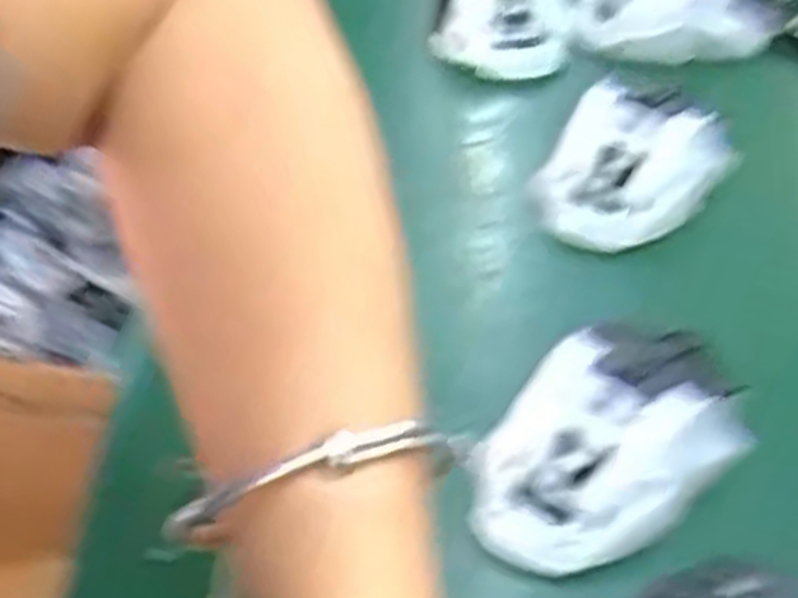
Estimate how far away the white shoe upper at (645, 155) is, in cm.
51.9
